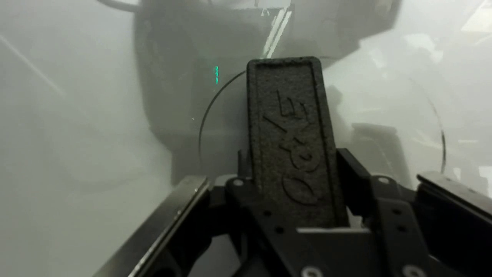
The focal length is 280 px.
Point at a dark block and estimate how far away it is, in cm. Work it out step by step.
Position in the image: (288, 115)
Edges: (249, 152), (333, 137)
Apparent size = √((333 - 249)² + (152 - 137)²) = 85 px
Real size ≈ 4.5 cm
Distance = focal length × real size / apparent size = 280 × 4.5 / 85 = 14.8 cm
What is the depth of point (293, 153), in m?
0.148
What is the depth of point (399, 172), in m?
0.169
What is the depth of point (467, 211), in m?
0.102
